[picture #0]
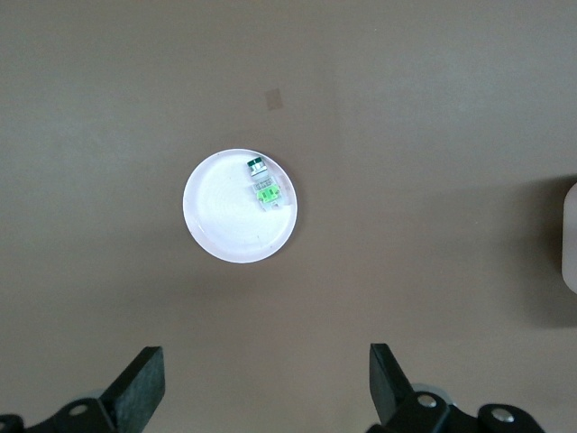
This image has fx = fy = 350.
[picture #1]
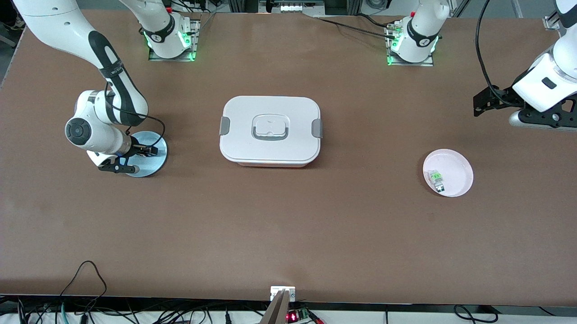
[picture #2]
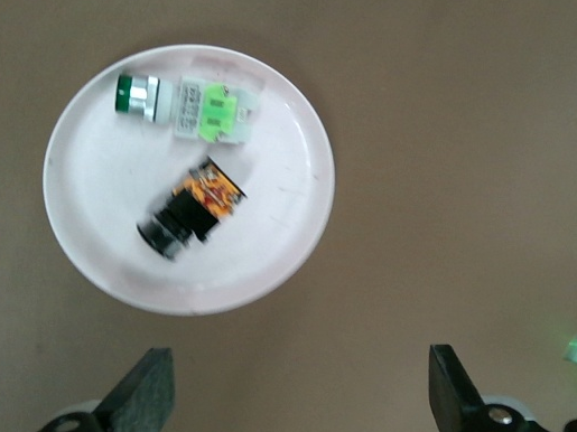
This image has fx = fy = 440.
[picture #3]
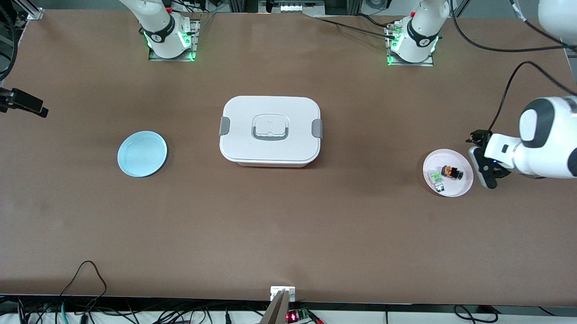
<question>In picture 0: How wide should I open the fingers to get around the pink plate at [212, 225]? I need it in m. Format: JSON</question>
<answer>{"value_m": 0.188}</answer>
